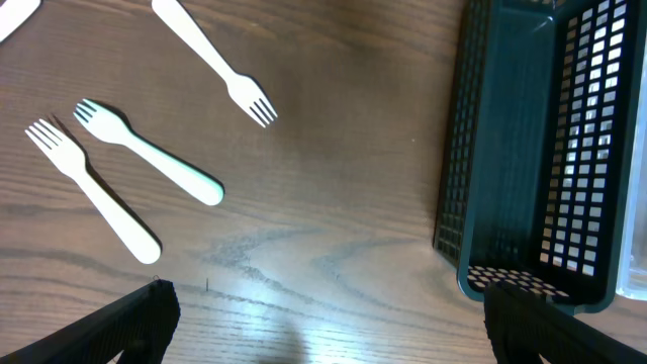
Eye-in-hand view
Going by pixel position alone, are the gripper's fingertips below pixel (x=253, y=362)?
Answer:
no
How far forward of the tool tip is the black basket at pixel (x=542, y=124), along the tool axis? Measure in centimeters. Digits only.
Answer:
26.1
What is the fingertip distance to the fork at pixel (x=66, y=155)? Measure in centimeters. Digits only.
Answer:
32.3
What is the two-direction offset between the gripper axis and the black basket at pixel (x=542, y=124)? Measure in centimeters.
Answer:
22.5 right and 2.3 down
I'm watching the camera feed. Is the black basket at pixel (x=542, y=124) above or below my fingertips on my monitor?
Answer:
above
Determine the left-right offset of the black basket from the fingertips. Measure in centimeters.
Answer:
22.5 right
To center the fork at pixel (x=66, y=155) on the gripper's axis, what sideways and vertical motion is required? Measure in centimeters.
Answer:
24.1 left and 3.8 down
